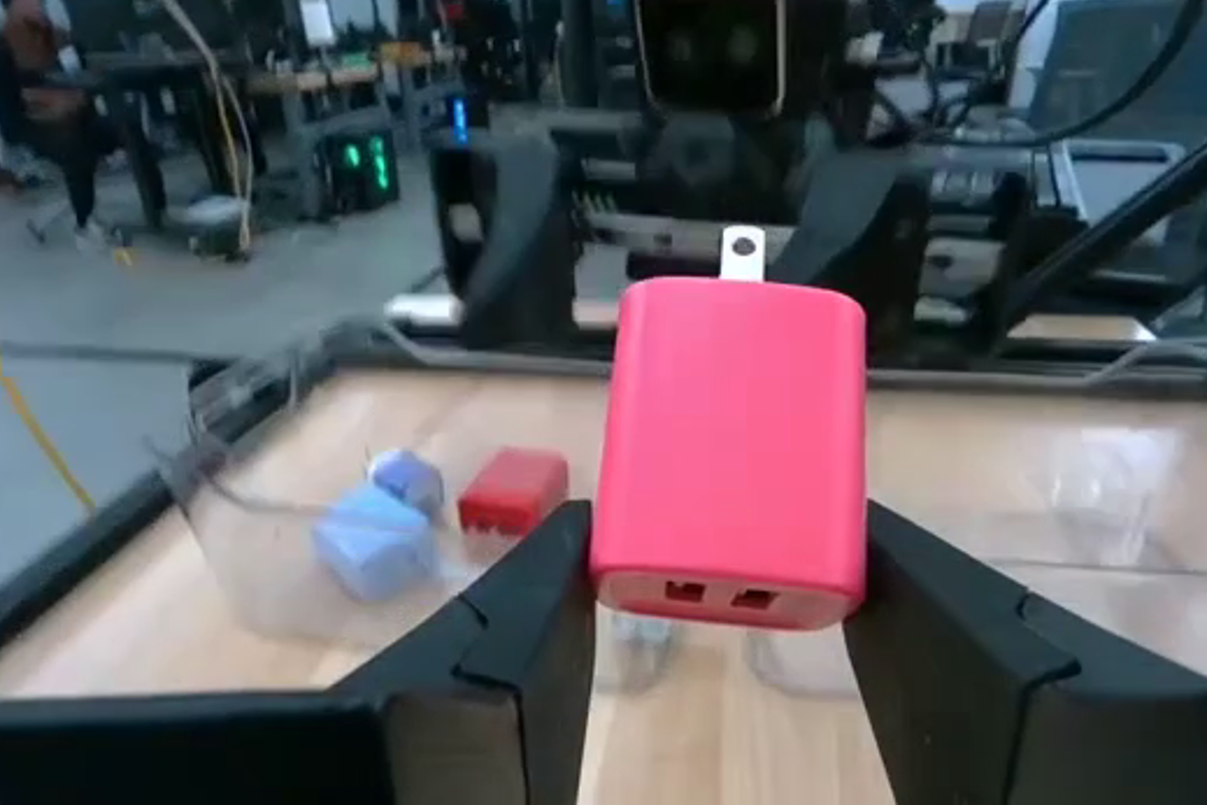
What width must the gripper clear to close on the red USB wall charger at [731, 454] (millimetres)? 32 millimetres
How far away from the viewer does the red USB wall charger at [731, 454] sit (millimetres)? 91 millimetres
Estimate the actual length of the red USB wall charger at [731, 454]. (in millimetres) 58 millimetres
